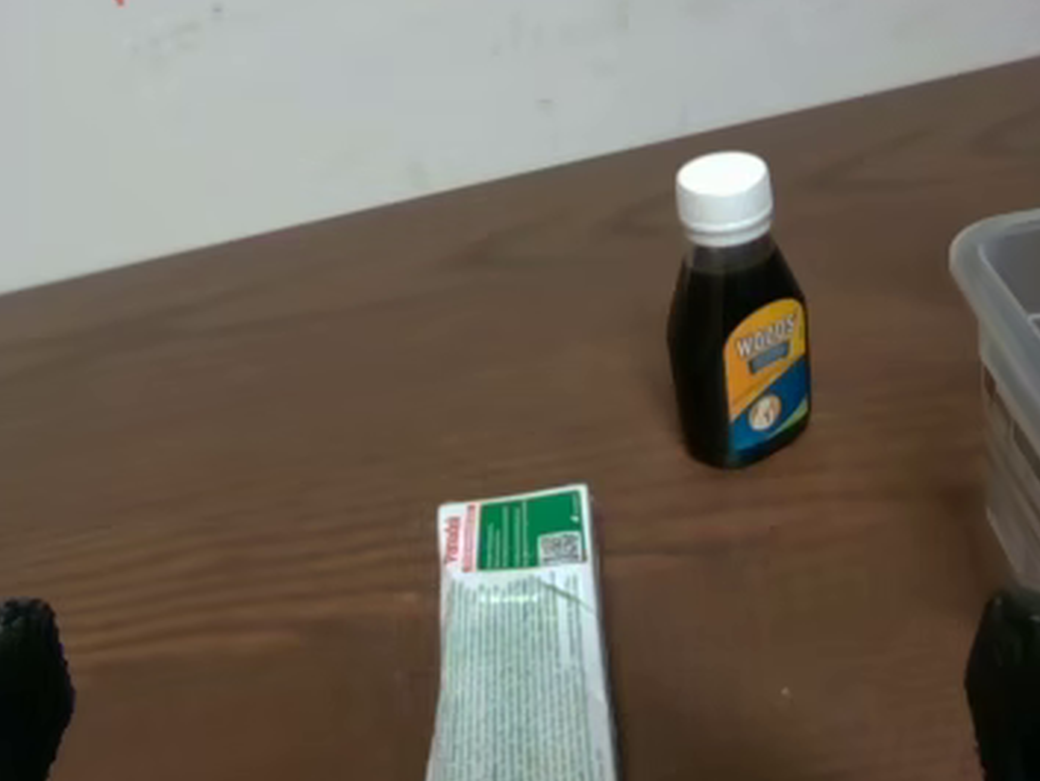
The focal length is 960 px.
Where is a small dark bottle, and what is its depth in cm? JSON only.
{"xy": [738, 303], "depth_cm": 31.5}
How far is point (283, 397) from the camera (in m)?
0.46
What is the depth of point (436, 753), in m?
0.24
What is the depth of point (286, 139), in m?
0.60
